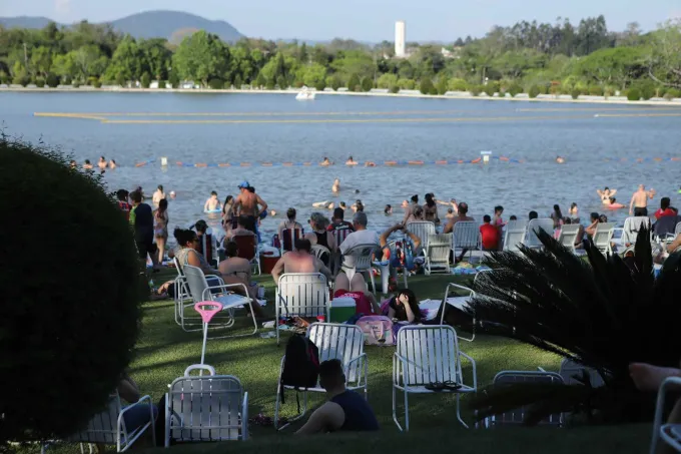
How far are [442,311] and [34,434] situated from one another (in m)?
5.32

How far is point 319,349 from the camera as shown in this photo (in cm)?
719

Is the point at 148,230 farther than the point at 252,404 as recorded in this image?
Yes

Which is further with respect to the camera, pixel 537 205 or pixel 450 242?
pixel 537 205

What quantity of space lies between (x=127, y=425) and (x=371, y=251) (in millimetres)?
5383

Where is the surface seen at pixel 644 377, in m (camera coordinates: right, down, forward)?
(1.34, 0.66, 3.79)

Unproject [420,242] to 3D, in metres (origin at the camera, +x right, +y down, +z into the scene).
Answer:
(1.22, 0.23, 13.20)

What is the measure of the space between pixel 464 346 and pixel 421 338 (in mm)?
2269

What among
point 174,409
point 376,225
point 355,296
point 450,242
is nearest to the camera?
point 174,409

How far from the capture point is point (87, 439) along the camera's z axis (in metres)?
5.59

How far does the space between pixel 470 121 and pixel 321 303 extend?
67.0 metres

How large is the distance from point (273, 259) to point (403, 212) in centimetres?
1451

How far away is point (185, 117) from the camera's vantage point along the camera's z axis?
79.5 meters

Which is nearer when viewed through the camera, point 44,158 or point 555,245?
point 44,158

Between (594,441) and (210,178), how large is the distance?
112ft

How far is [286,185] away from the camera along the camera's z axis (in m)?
35.2

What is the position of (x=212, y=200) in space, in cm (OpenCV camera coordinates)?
(-370, -75, 2495)

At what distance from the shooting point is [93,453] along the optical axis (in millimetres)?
6039

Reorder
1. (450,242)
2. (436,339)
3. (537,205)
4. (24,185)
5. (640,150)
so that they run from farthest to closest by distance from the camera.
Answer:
(640,150) → (537,205) → (450,242) → (436,339) → (24,185)

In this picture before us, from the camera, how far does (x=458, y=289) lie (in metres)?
11.5

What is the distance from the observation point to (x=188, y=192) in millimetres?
33031

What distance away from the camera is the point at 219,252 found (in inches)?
563

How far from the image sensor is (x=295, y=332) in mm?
9156
